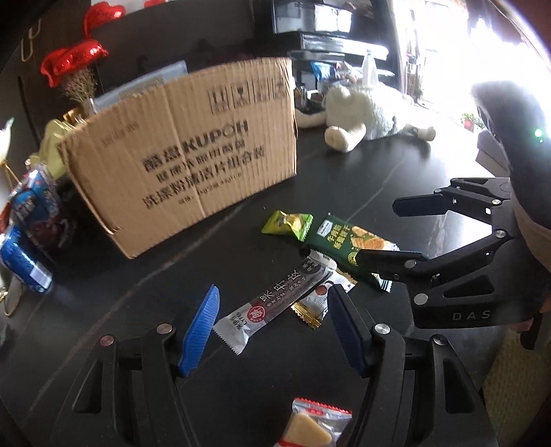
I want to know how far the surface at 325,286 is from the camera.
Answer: 16.1cm
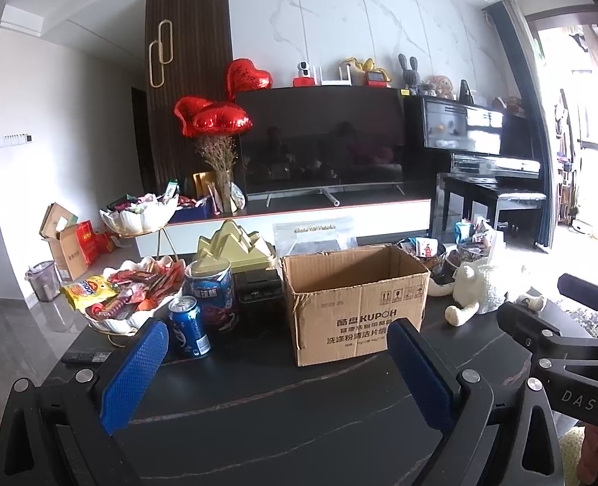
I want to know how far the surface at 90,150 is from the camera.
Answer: 207.3cm
